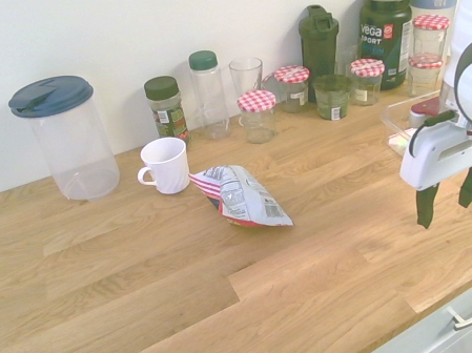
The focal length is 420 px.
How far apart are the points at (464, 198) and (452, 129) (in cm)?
18.1
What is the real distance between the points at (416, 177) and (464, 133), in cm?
8.0
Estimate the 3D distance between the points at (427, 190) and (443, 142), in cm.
8.8
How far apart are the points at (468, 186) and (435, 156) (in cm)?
15.9
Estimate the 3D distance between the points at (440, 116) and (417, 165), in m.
0.066
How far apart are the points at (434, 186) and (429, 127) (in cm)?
9.9
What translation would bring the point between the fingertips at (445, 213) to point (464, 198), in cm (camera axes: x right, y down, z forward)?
3.4, -2.3, 1.1
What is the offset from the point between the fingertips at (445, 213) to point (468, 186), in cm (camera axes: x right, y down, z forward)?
3.4, -4.2, -0.3
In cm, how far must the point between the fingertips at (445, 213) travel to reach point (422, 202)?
7.1
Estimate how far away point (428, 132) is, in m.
0.505
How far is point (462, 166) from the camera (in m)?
0.556
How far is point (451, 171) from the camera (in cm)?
54.8
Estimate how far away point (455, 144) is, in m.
0.527
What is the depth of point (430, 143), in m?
0.497
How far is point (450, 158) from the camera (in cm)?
53.1
